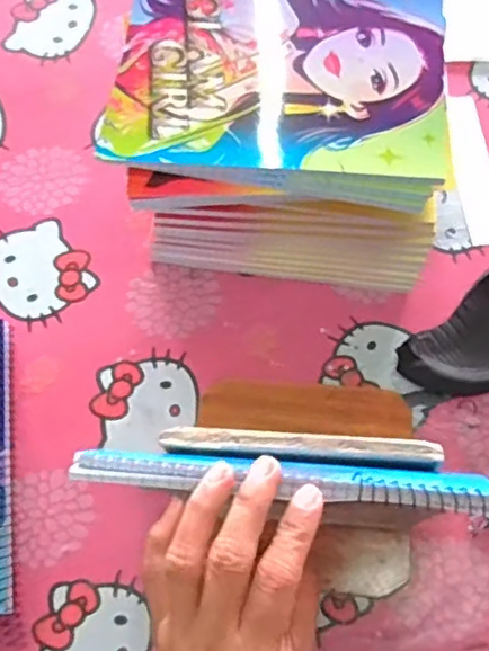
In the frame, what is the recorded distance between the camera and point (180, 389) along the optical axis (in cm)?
48.4

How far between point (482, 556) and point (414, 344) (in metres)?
0.148

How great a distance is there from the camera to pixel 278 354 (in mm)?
489

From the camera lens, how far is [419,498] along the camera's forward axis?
0.976 feet

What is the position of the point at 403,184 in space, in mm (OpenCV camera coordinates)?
(92, -81, 384)

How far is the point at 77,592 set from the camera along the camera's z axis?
440mm

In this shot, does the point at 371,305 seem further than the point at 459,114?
No

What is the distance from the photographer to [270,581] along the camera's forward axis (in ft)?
0.906

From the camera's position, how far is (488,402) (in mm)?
462

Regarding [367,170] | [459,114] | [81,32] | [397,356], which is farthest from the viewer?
[81,32]

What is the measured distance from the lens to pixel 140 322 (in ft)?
1.657

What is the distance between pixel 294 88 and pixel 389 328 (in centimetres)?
18.2

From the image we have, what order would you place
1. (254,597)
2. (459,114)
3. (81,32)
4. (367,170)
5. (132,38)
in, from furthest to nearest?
1. (81,32)
2. (459,114)
3. (132,38)
4. (367,170)
5. (254,597)

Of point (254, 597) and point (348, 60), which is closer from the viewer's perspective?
point (254, 597)

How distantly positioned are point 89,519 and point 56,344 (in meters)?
0.129

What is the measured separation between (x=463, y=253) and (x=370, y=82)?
164 millimetres

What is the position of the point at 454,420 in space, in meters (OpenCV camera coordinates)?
(0.148, 0.067, 0.462)

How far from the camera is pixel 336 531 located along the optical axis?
0.438 m

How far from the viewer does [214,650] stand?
0.893 ft

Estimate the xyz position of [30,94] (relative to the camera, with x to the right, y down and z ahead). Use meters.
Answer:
(-0.179, -0.195, 0.591)

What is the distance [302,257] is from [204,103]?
0.136 m

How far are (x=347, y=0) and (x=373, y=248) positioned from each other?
0.162 m

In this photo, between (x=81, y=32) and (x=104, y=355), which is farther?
(x=81, y=32)
